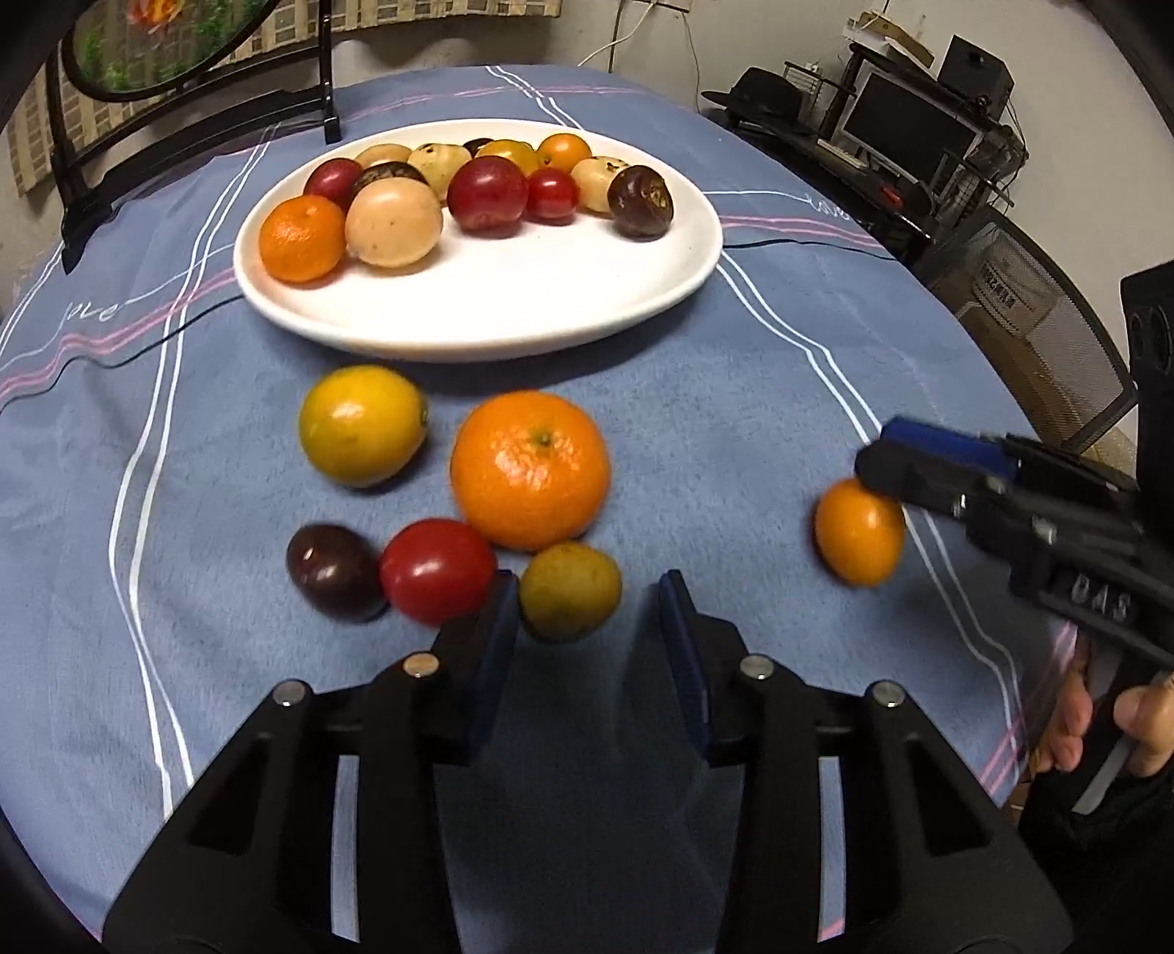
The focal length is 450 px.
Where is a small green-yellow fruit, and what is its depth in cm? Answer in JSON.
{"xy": [569, 591], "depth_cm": 11.0}
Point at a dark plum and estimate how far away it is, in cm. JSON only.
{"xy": [331, 571], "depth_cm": 10.0}
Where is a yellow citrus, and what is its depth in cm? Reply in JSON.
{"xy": [362, 426], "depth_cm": 11.7}
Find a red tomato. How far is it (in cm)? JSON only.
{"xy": [437, 569], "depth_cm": 10.3}
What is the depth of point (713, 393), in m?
0.177
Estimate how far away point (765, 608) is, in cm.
13.6
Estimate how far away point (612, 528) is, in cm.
14.2
